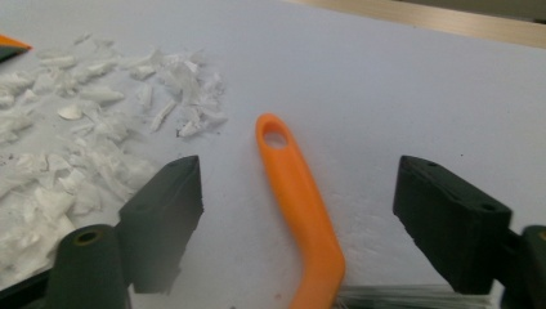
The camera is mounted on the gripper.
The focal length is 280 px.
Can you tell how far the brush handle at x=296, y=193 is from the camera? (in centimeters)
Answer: It's roughly 15.9 cm from the lens.
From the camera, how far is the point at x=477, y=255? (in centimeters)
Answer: The depth is 6.5 cm.
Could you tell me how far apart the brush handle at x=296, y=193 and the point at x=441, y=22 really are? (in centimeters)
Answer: 30.1 cm or so.
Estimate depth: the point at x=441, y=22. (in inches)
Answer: Roughly 12.7 in from the viewpoint.
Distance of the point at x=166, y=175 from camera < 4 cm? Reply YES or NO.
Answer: NO
